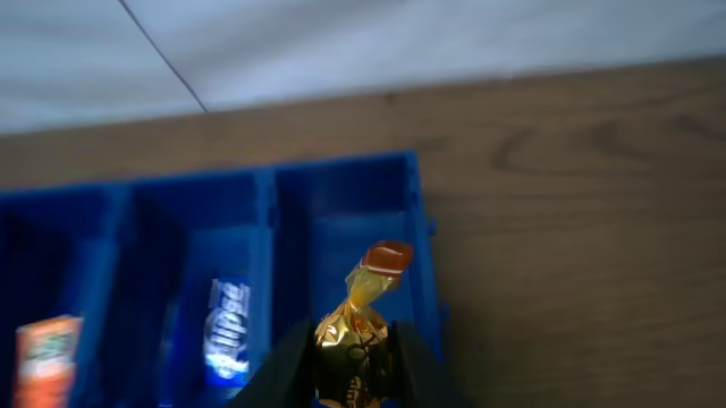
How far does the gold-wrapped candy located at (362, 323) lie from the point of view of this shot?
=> Its depth is about 84 millimetres.
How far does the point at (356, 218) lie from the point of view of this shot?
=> Its depth is about 307 millimetres.
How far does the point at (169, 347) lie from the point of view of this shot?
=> Its depth is about 262 millimetres.
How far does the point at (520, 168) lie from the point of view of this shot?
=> Its depth is about 322 millimetres.
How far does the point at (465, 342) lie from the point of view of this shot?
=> Its depth is about 264 millimetres.
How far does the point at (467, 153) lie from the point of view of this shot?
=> Its depth is about 333 millimetres.
